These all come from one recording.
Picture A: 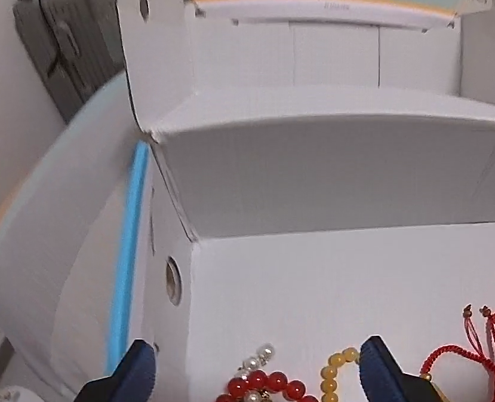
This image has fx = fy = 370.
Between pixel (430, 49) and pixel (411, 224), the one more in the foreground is pixel (411, 224).
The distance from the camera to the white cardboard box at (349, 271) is 28 cm.
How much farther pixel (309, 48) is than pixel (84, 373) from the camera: 14 cm.
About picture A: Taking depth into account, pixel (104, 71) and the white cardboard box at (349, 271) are 56 cm apart.
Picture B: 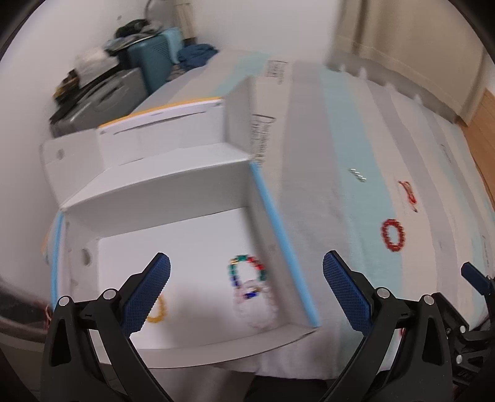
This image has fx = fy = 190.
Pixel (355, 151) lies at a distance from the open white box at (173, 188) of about 49 cm.
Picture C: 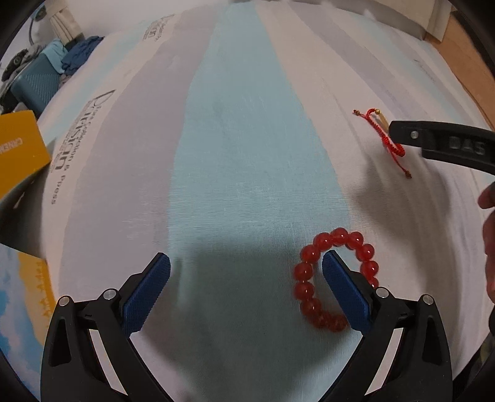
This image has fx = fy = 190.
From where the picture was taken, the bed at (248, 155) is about 17 cm away.
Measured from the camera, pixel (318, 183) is 15 cm away.
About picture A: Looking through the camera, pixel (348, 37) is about 40 cm away.
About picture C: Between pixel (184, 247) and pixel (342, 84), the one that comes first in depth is pixel (184, 247).
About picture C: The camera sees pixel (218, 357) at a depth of 10 cm.
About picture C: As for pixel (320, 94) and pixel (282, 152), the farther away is pixel (320, 94).
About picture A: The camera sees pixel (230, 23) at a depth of 39 cm.
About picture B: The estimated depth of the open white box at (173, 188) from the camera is 27 cm.
